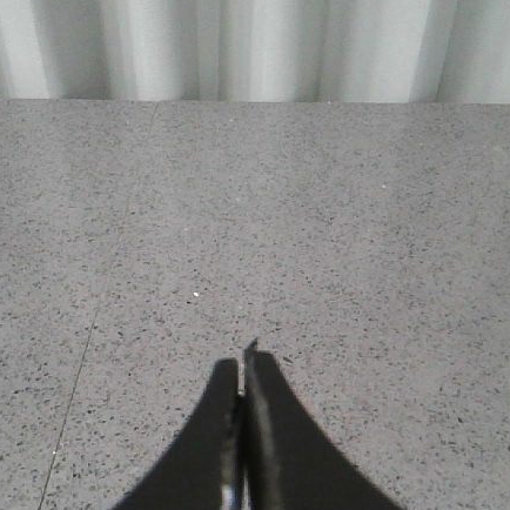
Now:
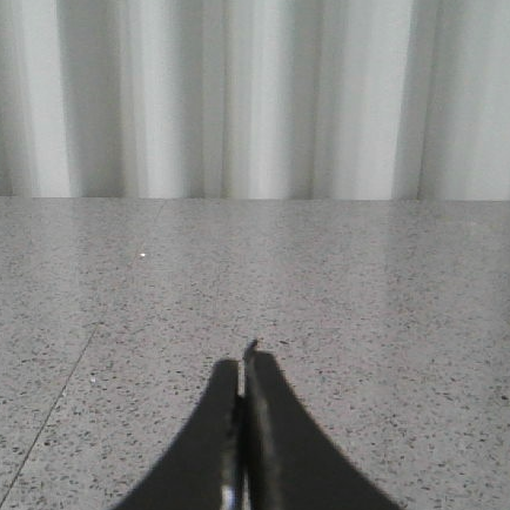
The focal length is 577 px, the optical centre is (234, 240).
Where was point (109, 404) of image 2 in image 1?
[107, 458]
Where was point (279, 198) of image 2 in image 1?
[283, 100]
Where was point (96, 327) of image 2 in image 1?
[89, 331]
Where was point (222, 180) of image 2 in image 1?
[220, 77]
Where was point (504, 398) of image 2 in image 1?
[508, 448]
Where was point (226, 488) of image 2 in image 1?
on the gripper
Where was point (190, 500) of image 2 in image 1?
on the gripper
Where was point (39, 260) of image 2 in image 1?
[21, 214]
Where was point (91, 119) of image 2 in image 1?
[64, 7]
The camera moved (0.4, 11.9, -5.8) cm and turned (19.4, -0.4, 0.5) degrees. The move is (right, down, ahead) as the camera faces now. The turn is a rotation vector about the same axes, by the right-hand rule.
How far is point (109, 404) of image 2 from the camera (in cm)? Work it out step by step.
In image 1: (107, 458)
Lens distortion: small
Without the rotation = (107, 458) rotated by (-19.4, 0.4, -0.5) degrees = (87, 727)
Disparity in y = 727 − 404 = 323 px
Pixels from centre = 727 − 240 = 487 px
Depth = (focal length × move down − pixels from centre × move ahead) ÷ disparity = (577 × 11.9 − 487 × (-5.8)) ÷ 323 = (6866.3 − (-2824.6)) ÷ 323 = 9690.9 ÷ 323 = 30.0 cm
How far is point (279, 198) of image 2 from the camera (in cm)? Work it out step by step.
In image 1: (283, 100)
Lens distortion: small
Without the rotation = (283, 100) rotated by (-19.4, 0.4, -0.5) degrees = (286, 298)
Disparity in y = 298 − 198 = 100 px
Pixels from centre = 298 − 240 = 58 px
Depth = (focal length × move down − pixels from centre × move ahead) ÷ disparity = (577 × 11.9 − 58 × (-5.8)) ÷ 100 = (6866.3 − (-336.4)) ÷ 100 = 7202.7 ÷ 100 = 72.0 cm
